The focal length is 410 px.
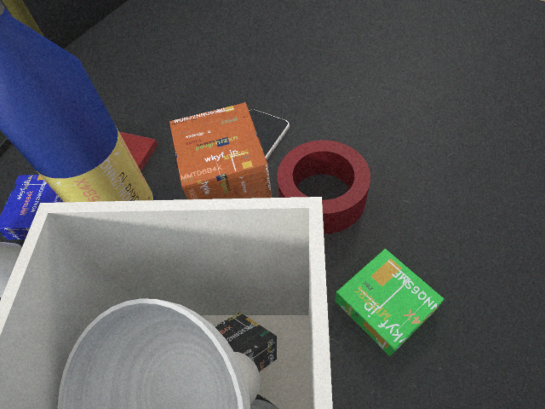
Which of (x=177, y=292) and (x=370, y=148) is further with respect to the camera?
(x=370, y=148)

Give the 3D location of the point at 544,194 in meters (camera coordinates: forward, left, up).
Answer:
(0.520, -0.346, 0.012)

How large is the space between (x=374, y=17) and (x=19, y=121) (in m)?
0.646

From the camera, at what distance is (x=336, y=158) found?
529mm

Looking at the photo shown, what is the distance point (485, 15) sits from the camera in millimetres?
736

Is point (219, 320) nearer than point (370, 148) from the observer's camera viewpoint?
Yes

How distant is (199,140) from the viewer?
1.046ft

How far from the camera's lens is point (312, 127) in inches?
24.21

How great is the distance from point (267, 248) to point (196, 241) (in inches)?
2.21

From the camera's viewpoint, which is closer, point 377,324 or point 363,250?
point 377,324

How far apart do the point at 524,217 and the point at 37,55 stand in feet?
1.783

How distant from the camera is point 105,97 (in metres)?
0.688

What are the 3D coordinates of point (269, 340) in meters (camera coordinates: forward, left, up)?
(0.370, 0.003, -0.123)

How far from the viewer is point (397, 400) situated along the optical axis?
0.403 metres

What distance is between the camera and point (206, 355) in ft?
0.973

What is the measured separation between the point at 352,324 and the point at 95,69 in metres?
0.619

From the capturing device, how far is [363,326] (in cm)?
43.7

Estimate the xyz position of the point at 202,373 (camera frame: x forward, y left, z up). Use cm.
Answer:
(29.7, 5.1, -12.3)

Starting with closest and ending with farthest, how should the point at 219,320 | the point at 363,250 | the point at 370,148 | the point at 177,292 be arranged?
the point at 177,292 < the point at 219,320 < the point at 363,250 < the point at 370,148

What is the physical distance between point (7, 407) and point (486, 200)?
529 mm

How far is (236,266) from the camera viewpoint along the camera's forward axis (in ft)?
1.156

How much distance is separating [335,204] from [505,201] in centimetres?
22.5

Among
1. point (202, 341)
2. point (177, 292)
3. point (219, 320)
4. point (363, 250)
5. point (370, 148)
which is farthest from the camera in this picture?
point (370, 148)
